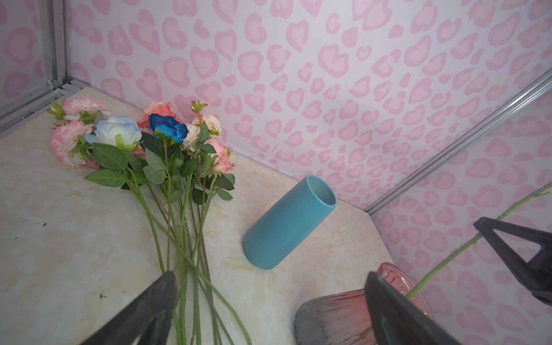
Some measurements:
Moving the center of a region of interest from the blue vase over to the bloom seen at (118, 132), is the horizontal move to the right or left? left
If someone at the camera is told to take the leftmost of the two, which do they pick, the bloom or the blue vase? the bloom
